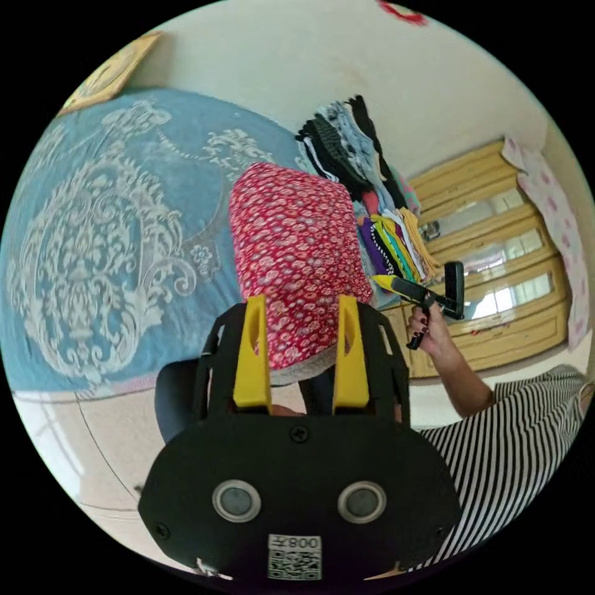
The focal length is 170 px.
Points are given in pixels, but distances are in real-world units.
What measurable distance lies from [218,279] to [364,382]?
33.3cm

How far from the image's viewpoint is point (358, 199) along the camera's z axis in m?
0.916

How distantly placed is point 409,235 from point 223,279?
898mm

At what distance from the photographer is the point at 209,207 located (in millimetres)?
349

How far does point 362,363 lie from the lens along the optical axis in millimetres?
76

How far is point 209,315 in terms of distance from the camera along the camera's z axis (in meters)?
0.295

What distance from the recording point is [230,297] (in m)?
0.334

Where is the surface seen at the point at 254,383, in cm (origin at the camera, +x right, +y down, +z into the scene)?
(-2.0, 3.4, 6.8)

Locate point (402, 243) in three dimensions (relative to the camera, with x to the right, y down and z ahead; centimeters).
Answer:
(53.7, -31.3, 79.2)

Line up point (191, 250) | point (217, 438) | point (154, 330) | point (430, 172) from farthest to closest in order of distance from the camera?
point (430, 172)
point (191, 250)
point (154, 330)
point (217, 438)

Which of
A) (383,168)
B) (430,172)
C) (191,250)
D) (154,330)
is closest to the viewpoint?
(154,330)

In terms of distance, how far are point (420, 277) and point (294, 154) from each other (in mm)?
892

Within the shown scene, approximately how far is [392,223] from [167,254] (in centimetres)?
100.1

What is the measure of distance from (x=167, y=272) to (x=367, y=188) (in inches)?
42.40

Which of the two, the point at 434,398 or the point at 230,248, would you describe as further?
the point at 434,398

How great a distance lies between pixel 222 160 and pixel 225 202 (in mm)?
189

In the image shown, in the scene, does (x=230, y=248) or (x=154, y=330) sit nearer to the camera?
(x=154, y=330)

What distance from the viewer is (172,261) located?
0.270 meters

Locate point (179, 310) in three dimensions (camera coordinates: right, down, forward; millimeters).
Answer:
(-208, 12, 258)

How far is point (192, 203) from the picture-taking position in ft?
1.044

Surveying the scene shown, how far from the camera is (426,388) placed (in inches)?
55.30

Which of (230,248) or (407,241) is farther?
(407,241)

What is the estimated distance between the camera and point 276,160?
0.579m
